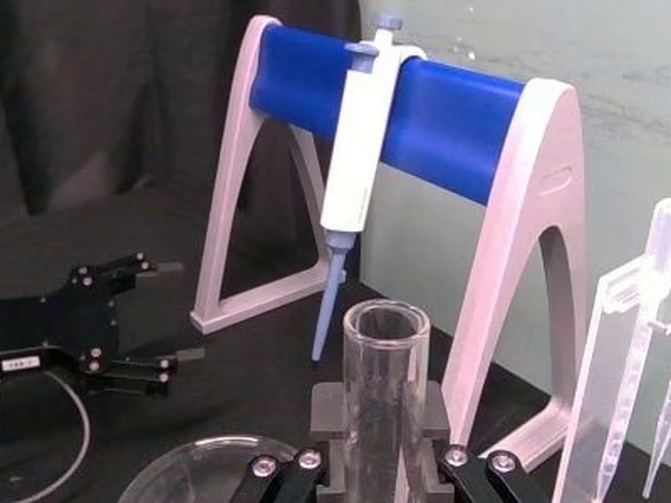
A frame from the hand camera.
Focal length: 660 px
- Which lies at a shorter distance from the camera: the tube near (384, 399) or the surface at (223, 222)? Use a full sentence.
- Looking at the tube near (384, 399) and the surface at (223, 222), the camera sits closer to the tube near (384, 399).
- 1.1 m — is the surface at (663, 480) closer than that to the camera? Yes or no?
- yes
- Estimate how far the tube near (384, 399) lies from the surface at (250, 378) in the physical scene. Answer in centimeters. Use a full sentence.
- The surface at (250, 378) and the tube near (384, 399) are 44.1 cm apart.
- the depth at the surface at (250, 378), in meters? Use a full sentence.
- From where the picture was taken, the surface at (250, 378) is about 0.571 m away.
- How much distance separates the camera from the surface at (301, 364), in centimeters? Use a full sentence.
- From the lens, the surface at (301, 364) is about 59.0 cm away.
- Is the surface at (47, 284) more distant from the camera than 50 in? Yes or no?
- no
